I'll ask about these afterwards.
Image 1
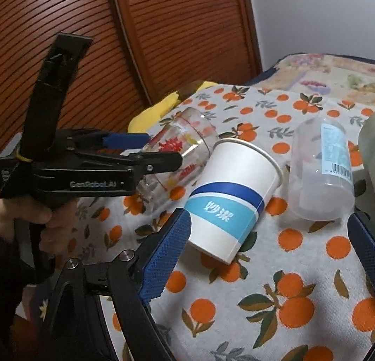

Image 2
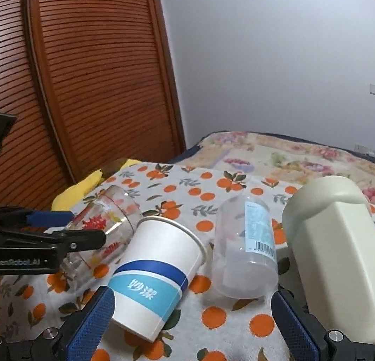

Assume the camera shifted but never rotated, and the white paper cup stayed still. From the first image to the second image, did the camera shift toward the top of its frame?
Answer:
yes
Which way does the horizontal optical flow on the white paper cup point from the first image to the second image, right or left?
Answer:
left
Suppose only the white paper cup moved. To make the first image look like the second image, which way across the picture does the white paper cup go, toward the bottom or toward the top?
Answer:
toward the bottom
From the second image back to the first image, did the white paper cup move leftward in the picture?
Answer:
no
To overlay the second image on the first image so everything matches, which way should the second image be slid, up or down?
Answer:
up
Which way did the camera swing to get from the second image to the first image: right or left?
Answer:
left
